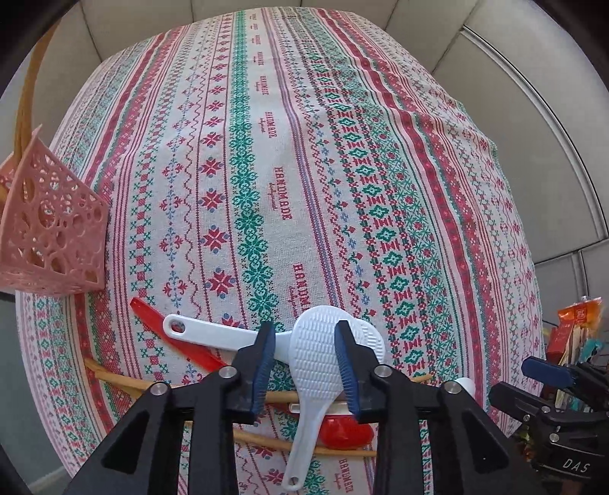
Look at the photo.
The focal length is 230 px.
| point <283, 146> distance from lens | 165 millimetres. |
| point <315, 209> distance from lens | 159 millimetres. |
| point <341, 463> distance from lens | 125 millimetres. |
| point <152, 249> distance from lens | 137 millimetres. |
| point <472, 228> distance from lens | 180 millimetres. |
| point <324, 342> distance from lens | 122 millimetres. |
